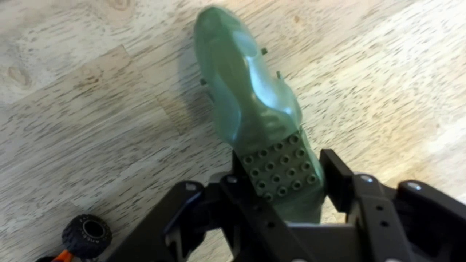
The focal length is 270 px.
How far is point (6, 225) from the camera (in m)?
0.168
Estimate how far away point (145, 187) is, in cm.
18.0
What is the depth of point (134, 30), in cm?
14.9
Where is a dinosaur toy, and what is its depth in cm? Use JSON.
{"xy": [244, 83], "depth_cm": 12.1}
